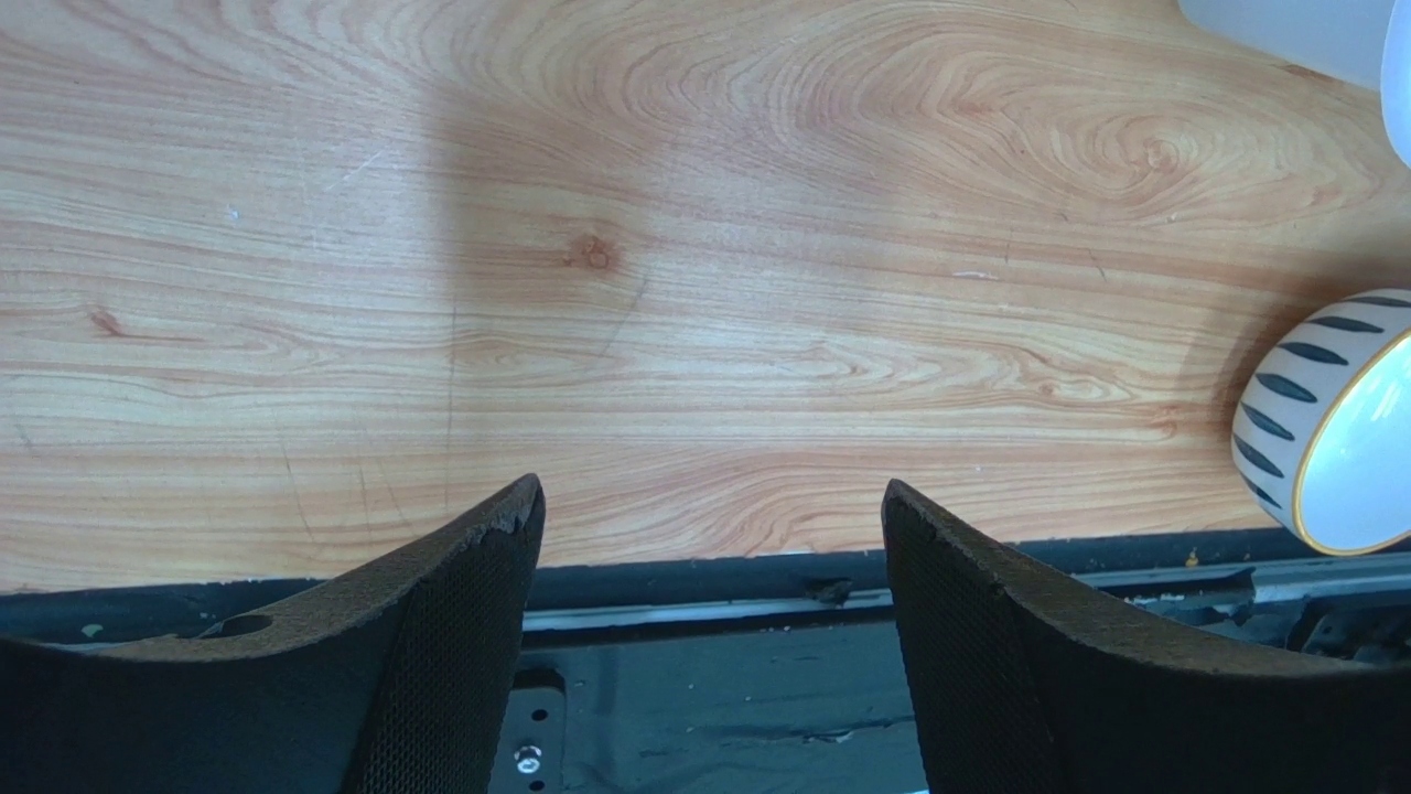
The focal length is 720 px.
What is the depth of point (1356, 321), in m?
0.262
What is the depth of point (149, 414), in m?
0.203
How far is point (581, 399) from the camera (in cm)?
23.5
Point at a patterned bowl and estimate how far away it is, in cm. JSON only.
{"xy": [1320, 442], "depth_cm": 25.9}
